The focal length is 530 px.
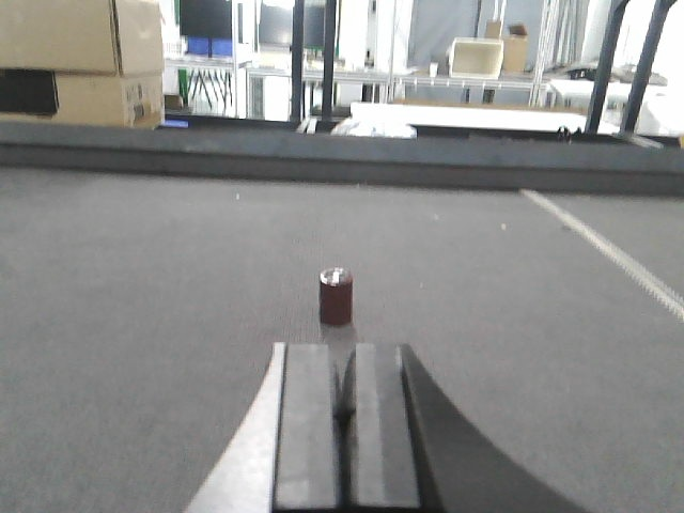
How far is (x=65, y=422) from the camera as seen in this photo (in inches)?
12.85

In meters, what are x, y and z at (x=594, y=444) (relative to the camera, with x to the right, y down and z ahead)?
(0.161, 0.129, 0.335)

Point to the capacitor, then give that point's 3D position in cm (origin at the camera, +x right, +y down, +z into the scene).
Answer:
(337, 296), at (-0.2, 4.9, 45.2)

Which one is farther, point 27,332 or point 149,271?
point 149,271

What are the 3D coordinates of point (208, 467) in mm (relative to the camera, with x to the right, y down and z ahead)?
(-73, 129, 299)

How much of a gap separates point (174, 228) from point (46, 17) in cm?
45.8

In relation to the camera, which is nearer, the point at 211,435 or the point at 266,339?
the point at 211,435

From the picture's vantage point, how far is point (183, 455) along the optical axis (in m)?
0.303

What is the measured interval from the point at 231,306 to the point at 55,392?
158 mm

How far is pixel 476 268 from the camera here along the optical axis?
0.591 m

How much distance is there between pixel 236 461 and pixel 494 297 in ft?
1.552

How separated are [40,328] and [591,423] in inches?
16.49

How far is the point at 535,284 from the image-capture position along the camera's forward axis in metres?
0.560

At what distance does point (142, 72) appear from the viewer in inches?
40.21

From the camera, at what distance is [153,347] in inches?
16.09

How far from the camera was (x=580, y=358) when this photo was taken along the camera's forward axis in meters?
0.429

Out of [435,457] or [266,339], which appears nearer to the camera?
[435,457]

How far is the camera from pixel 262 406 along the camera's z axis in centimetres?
9.5
